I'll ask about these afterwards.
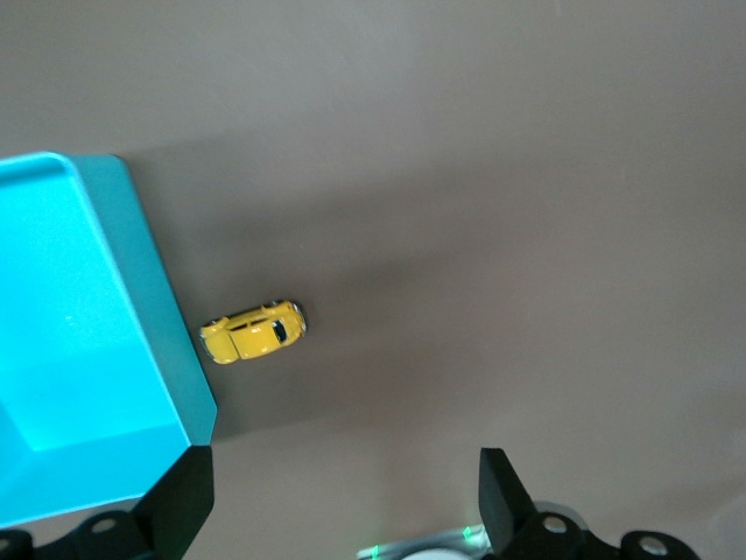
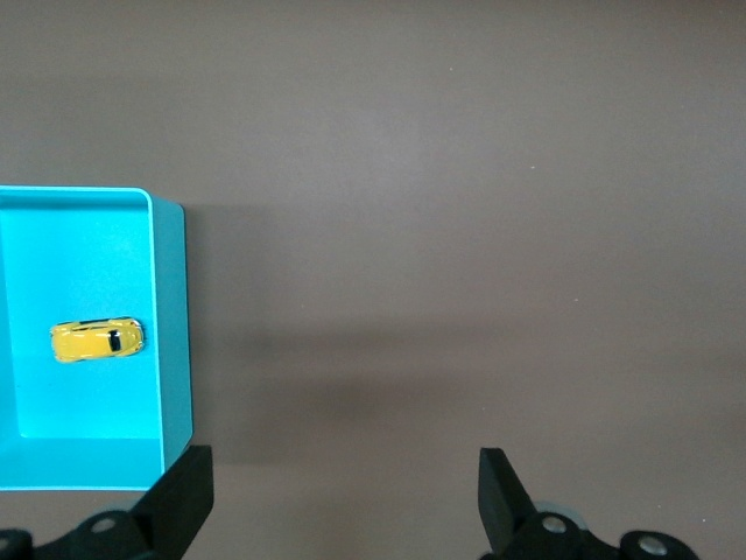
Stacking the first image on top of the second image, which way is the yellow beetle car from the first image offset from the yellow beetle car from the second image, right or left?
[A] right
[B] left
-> A
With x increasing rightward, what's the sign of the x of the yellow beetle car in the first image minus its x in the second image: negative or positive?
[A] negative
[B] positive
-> B
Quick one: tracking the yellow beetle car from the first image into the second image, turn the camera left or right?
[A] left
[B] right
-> A
